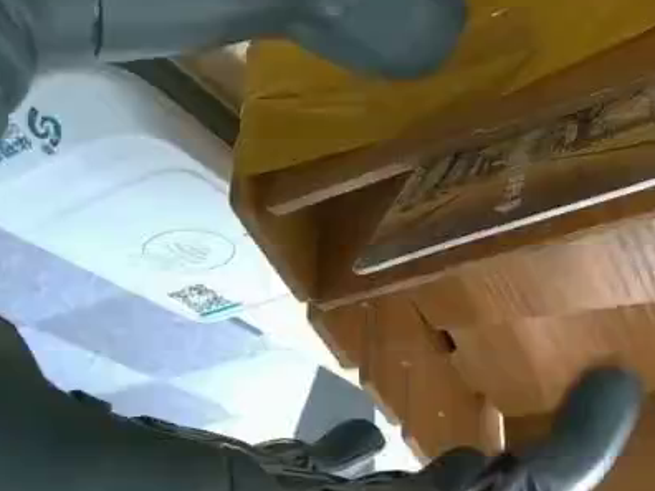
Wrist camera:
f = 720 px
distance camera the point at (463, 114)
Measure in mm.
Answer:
Depth: 149 millimetres.
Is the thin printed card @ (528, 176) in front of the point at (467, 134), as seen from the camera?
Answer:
yes
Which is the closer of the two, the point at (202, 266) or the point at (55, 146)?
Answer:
I'd say the point at (55, 146).
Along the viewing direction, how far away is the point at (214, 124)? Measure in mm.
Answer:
About 224 millimetres.
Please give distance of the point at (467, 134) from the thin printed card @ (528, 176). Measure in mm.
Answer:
Approximately 31 millimetres.
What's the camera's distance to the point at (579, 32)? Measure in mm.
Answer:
About 139 millimetres from the camera.
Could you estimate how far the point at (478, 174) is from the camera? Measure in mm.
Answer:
The camera is 129 millimetres from the point at (478, 174).
